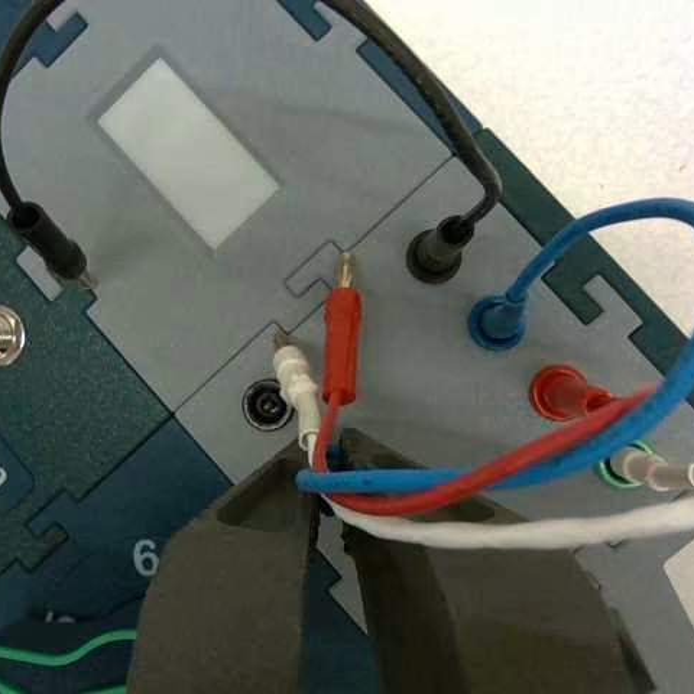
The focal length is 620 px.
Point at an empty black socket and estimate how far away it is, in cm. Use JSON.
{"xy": [268, 407], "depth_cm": 15.4}
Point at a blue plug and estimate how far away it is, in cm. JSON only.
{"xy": [499, 323], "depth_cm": 14.3}
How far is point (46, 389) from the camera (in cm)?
16.1
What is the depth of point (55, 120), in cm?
15.8
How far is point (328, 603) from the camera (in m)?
0.152
